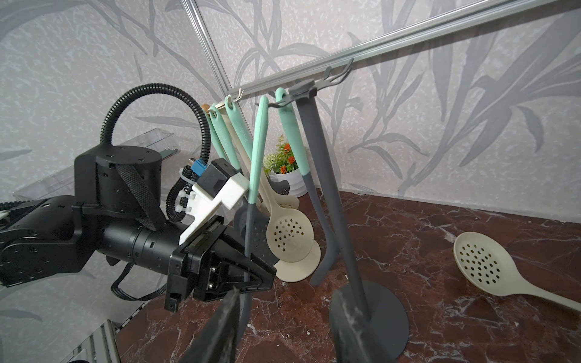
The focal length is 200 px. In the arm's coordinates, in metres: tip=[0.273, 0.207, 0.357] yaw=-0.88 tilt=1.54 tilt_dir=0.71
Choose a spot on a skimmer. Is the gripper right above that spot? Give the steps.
Skimmer: pixel (257, 157)
Where the gripper would land: below the picture
Gap right in the picture ≈ -0.026 m
Gap up in the picture ≈ 0.142 m
Picture right, in the arm's axes = (cos(yaw), sin(yaw)) = (cos(-0.88), sin(-0.88)) = (0.637, -0.771)
Picture up, in the arm's axes = (-sin(yaw), cos(yaw)) = (0.771, 0.637)
Move = gap right * picture right + gap up * picture up = -0.026 * (0.637, -0.771) + 0.142 * (0.771, 0.637) = (0.093, 0.110) m
Target = tip + move = (0.273, 0.207) + (0.093, 0.110) = (0.366, 0.317) m
Distance to move = sqrt(0.093^2 + 0.110^2) = 0.144 m
Lined up (within 0.02 m)? 0.144 >= 0.02, so no
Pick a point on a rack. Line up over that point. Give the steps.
Rack: pixel (386, 313)
Where the gripper would land: below the picture
Gap right in the picture ≈ 0.077 m
Gap up in the picture ≈ 0.167 m
Picture right, in the arm's axes = (cos(yaw), sin(yaw)) = (cos(-0.88), sin(-0.88)) = (0.637, -0.771)
Picture up, in the arm's axes = (-sin(yaw), cos(yaw)) = (0.771, 0.637)
Move = gap right * picture right + gap up * picture up = 0.077 * (0.637, -0.771) + 0.167 * (0.771, 0.637) = (0.178, 0.047) m
Target = tip + move = (0.273, 0.207) + (0.178, 0.047) = (0.451, 0.254) m
Distance to move = sqrt(0.178^2 + 0.047^2) = 0.184 m
Lined up before moving (within 0.02 m)? 0.184 >= 0.02, so no
